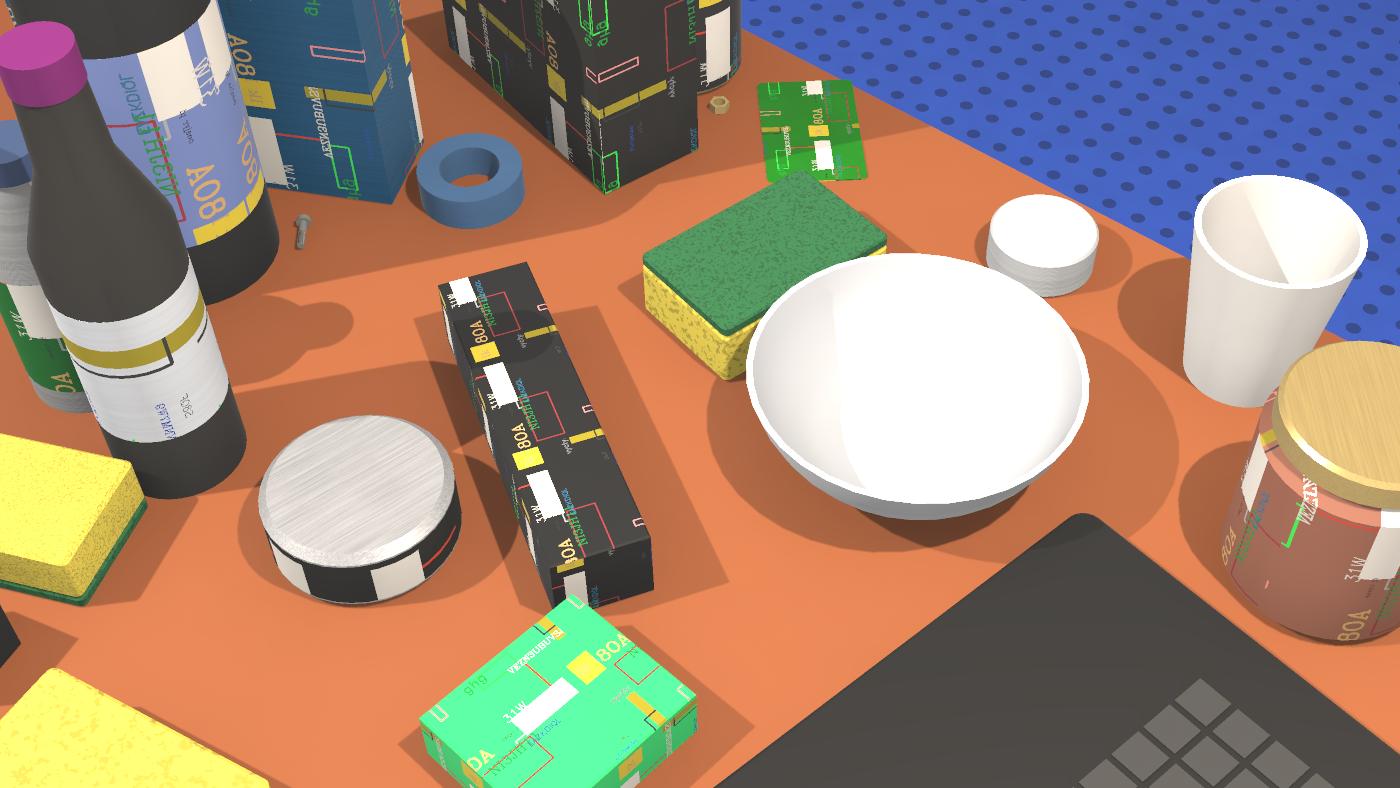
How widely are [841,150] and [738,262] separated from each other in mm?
143

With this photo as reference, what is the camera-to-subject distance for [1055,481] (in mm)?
795

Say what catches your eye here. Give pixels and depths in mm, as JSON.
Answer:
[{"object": "box", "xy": [546, 440], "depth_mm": 766}, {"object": "card", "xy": [811, 130], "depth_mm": 964}]

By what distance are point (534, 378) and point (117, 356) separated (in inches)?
7.07

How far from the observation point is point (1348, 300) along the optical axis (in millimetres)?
1779

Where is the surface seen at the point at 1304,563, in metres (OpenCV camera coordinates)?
(0.243, 0.068, 0.702)

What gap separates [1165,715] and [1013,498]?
0.428ft

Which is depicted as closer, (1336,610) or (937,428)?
(1336,610)

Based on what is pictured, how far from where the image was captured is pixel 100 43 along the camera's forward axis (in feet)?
2.492

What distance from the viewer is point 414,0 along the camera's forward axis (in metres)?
1.055

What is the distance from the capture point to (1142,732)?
69.3 cm

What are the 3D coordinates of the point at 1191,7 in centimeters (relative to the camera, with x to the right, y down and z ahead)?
(59.7, -46.9, 211.9)

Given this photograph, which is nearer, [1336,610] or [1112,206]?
[1336,610]

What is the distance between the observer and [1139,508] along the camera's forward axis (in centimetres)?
78.4

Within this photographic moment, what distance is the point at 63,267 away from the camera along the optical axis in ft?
2.275

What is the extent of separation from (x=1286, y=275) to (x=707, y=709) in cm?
34.7

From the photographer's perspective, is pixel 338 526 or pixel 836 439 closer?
pixel 338 526

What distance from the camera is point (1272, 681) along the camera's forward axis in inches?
27.86
